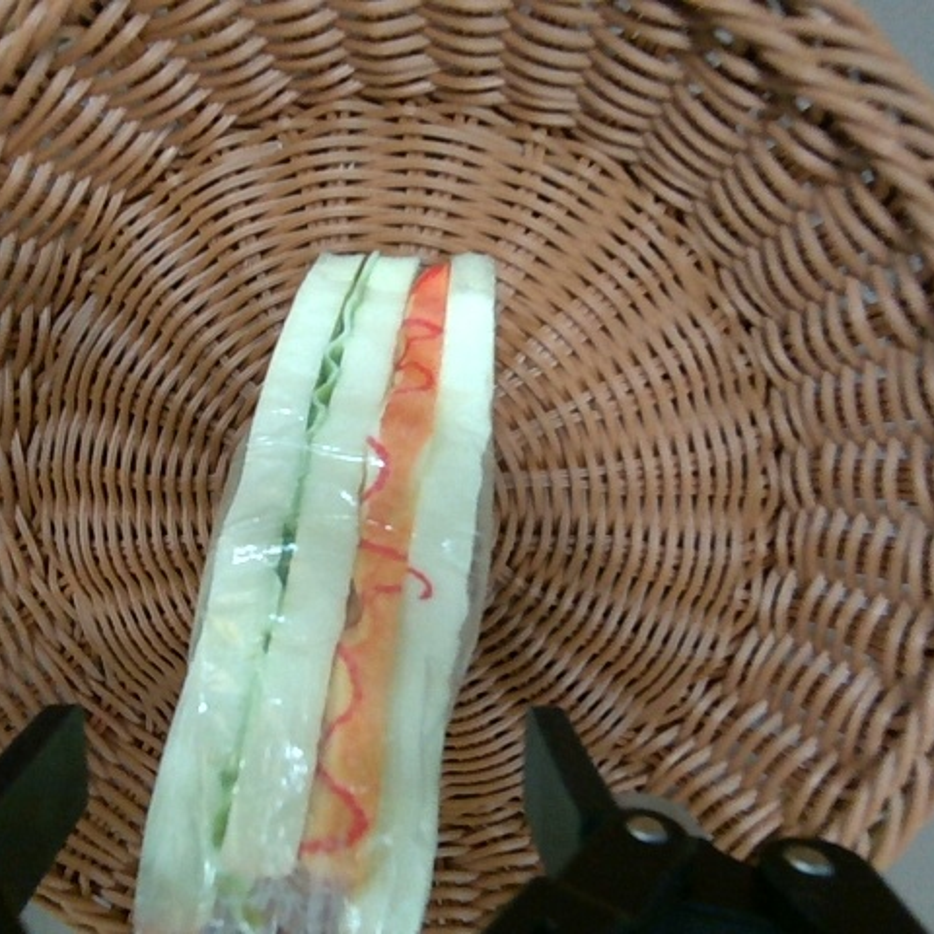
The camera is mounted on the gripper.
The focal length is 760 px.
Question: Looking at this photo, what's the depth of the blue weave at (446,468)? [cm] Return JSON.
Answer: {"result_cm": null}

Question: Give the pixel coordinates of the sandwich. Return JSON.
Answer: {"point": [341, 643]}

